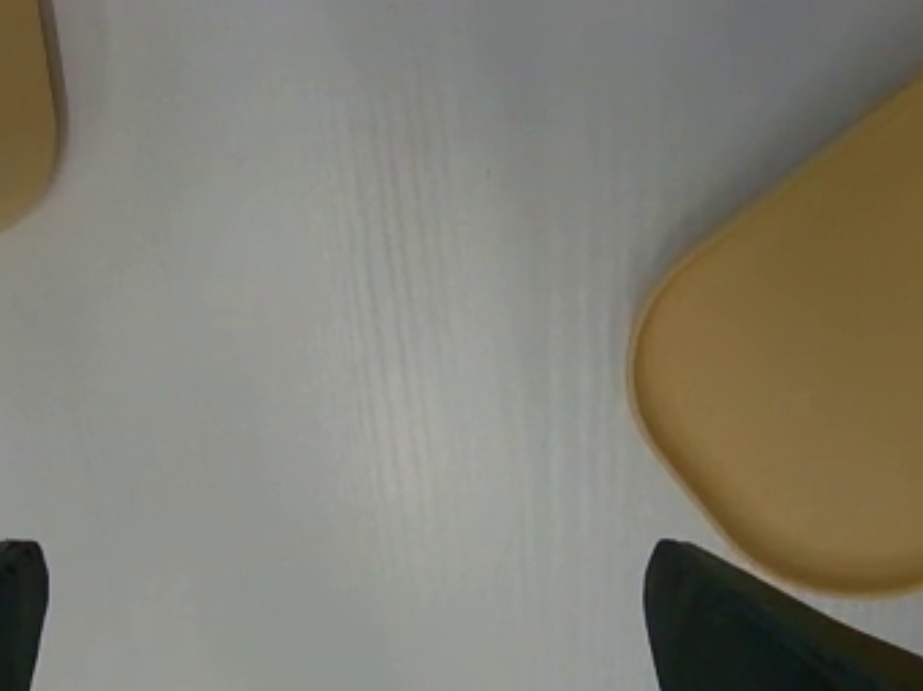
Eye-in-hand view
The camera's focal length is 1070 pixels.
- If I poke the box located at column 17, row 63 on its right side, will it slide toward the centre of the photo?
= no
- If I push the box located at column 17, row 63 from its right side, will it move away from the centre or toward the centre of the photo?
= away from the centre
